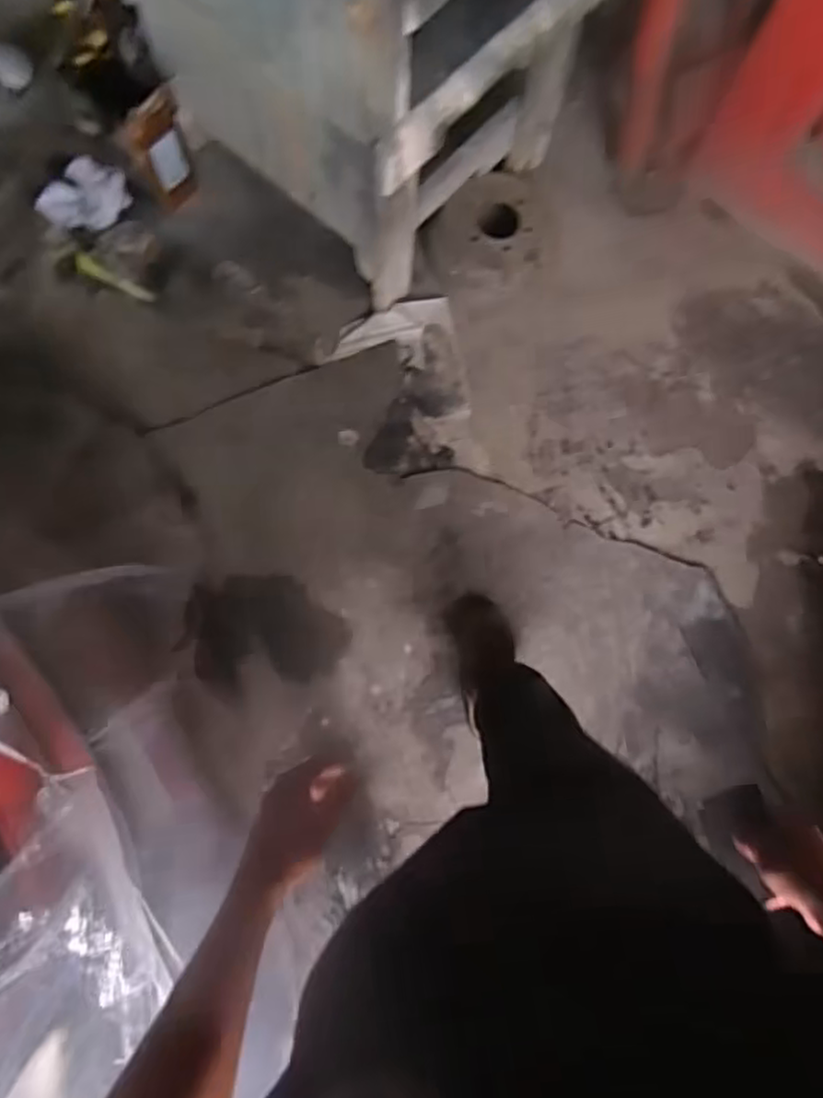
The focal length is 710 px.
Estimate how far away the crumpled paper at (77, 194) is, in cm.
156.9
